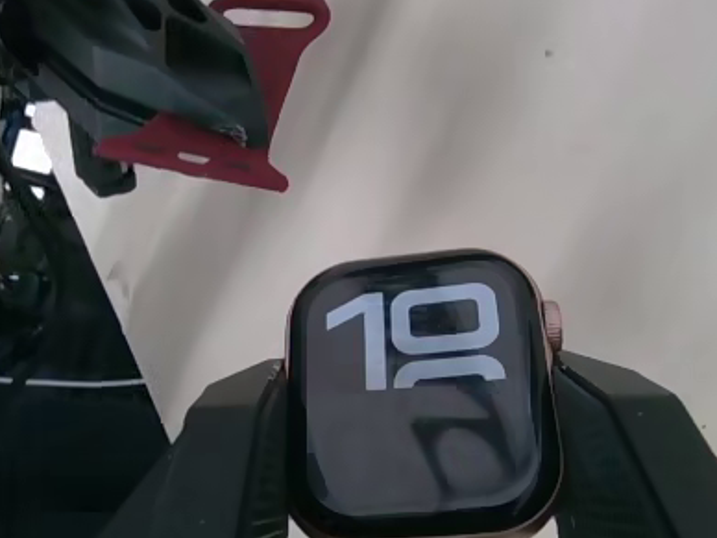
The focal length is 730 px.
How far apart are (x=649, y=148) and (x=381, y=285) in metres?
0.10

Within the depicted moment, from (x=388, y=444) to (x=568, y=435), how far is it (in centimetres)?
2.2

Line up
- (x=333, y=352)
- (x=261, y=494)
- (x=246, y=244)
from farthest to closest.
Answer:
(x=246, y=244)
(x=333, y=352)
(x=261, y=494)

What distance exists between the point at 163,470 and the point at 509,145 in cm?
15.2

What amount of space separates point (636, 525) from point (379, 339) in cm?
3.9

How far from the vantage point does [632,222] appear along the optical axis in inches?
6.57

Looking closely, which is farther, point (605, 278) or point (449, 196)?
point (449, 196)

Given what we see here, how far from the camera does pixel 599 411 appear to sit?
7.9 centimetres

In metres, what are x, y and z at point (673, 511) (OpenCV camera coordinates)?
(0.027, 0.021, 0.063)

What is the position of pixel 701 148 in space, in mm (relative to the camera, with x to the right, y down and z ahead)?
(73, -26, 158)

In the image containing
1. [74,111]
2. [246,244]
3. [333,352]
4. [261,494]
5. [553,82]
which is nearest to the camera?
[261,494]

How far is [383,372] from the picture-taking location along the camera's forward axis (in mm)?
91

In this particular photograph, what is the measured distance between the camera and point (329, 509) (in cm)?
8.4

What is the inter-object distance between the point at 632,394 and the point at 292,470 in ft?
0.13

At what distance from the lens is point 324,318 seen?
9.9 cm

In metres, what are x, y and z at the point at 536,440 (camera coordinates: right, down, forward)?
(0.021, 0.020, 0.084)

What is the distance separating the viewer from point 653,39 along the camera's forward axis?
172 millimetres

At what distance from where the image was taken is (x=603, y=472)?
0.253 ft

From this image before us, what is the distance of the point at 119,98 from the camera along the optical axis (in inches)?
5.23

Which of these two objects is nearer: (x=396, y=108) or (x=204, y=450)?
(x=204, y=450)

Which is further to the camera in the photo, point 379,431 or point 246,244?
point 246,244

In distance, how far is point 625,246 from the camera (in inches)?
6.60

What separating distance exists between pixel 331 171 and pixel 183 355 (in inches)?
4.73
